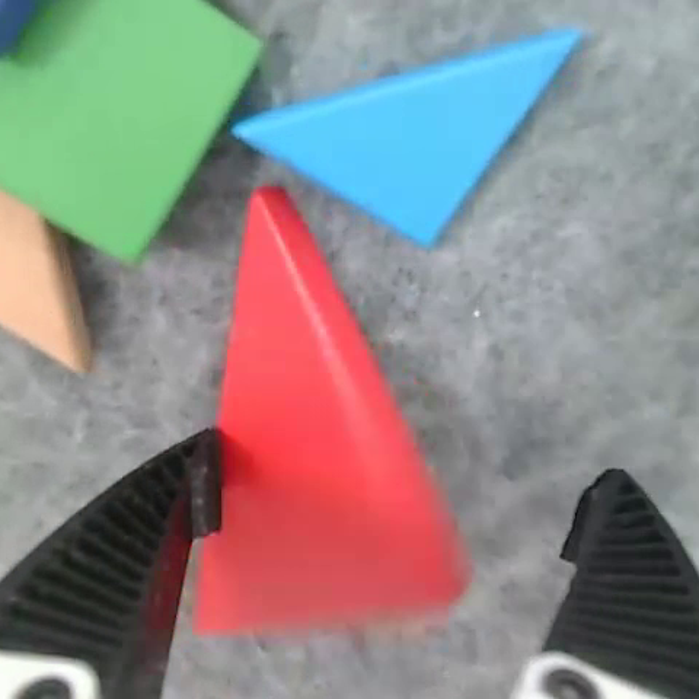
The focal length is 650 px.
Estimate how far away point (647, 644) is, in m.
0.08
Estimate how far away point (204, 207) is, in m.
0.10
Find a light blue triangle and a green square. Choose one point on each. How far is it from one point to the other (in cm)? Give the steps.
Light blue triangle: pixel (402, 144), depth ~ 9.0 cm
Green square: pixel (95, 123), depth ~ 8.6 cm
Difference across the image ~ 4.1 cm
Depth difference = 9.0 - 8.6 = 0.4 cm
Total distance = sqrt(difference across the image**2 + depth difference**2) = sqrt(4.1**2 + 0.4**2) = 4.1 cm
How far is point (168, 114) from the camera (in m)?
0.09
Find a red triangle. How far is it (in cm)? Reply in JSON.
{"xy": [338, 535], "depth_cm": 11.0}
